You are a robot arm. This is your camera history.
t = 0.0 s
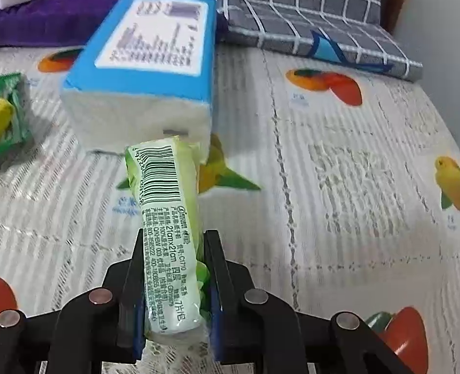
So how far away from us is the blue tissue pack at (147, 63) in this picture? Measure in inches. 6.3 inches
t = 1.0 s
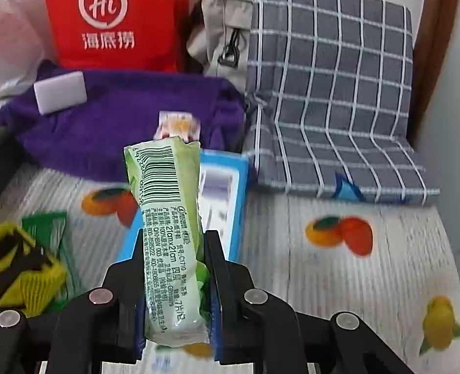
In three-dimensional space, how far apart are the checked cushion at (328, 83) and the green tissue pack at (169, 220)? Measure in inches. 14.7 inches
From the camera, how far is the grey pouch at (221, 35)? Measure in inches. 16.9 inches
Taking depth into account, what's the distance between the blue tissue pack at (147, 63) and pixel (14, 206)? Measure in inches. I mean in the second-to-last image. 4.8 inches
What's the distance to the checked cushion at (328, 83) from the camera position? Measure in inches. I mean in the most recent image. 15.5 inches
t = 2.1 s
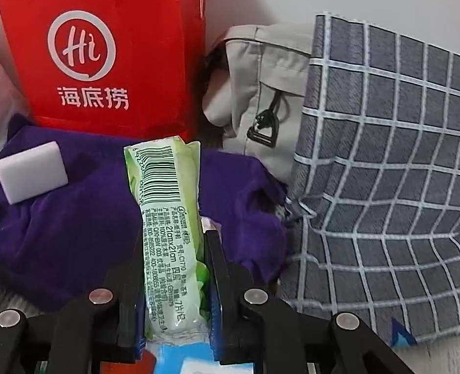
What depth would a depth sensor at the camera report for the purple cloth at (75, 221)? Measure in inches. 11.7 inches
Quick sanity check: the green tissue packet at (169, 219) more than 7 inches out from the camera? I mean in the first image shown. Nope
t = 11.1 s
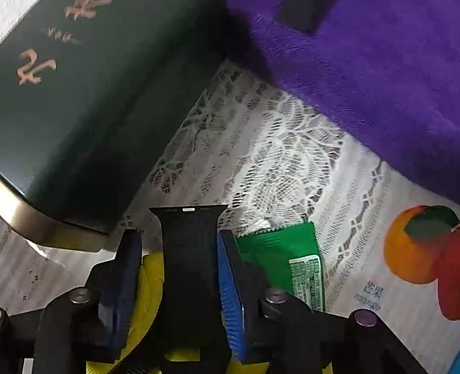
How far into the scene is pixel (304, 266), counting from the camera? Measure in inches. 5.0 inches
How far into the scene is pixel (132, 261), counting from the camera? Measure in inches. 3.8 inches
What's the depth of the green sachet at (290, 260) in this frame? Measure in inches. 5.0 inches
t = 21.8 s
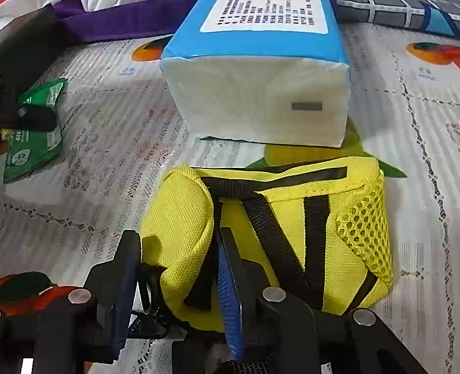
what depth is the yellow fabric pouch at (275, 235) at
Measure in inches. 4.4 inches
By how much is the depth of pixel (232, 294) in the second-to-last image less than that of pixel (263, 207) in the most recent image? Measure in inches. 1.1 inches
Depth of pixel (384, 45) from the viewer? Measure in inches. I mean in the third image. 8.8 inches
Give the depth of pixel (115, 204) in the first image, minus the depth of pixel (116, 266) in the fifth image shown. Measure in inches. 3.2 inches
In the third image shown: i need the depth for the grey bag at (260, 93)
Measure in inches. 12.2 inches
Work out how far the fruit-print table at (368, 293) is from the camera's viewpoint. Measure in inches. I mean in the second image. 10.6 inches
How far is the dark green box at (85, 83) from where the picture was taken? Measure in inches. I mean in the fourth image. 3.2 inches
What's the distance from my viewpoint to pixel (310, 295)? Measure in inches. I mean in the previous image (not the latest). 4.8 inches
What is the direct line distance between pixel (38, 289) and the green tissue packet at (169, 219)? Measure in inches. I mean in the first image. 4.0 inches
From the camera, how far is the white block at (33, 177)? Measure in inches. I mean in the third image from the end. 11.4 inches
